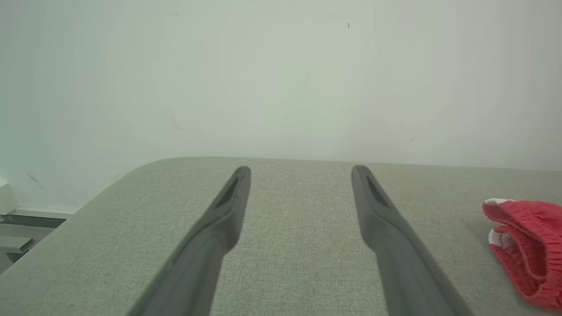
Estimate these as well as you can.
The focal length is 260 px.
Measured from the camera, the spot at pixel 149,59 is 23.8 in away.
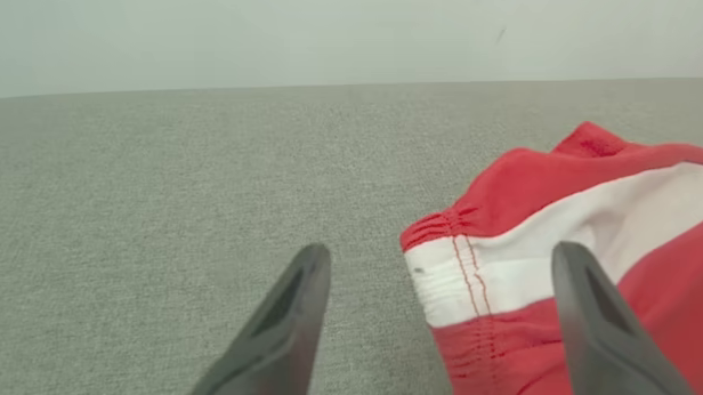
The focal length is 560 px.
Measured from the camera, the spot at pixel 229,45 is 24.3 in away.
